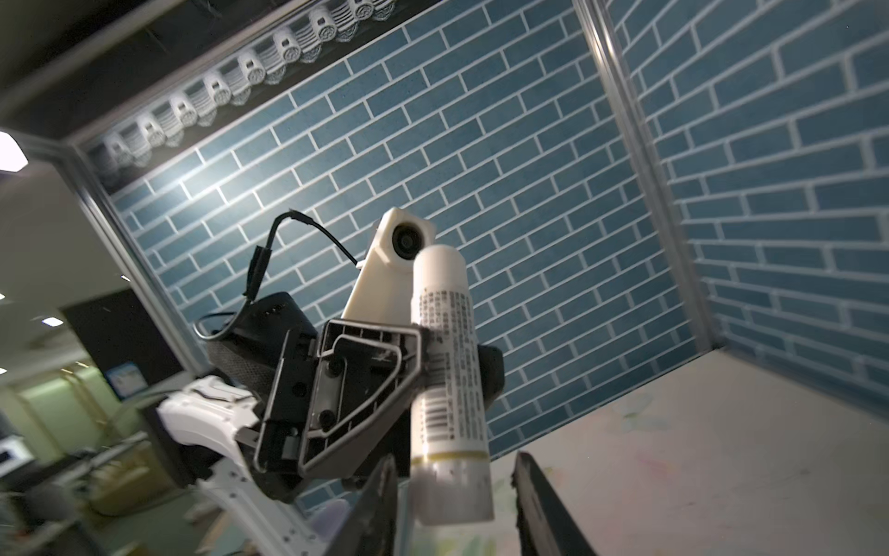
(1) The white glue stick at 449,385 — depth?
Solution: Approx. 0.103 m
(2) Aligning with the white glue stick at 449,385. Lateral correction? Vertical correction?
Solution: 0.001 m to the right / 0.015 m up
